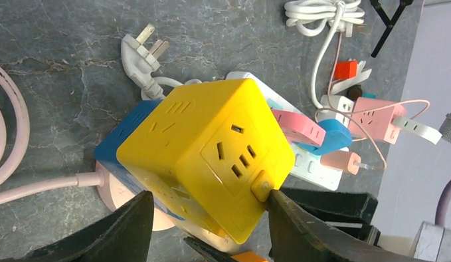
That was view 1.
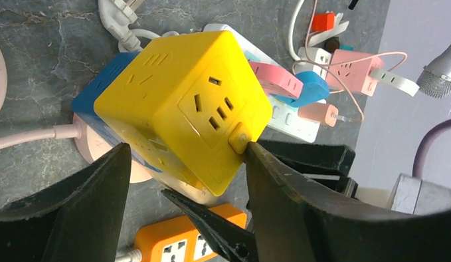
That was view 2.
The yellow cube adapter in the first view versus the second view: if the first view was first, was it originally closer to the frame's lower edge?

yes

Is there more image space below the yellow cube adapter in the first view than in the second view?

no

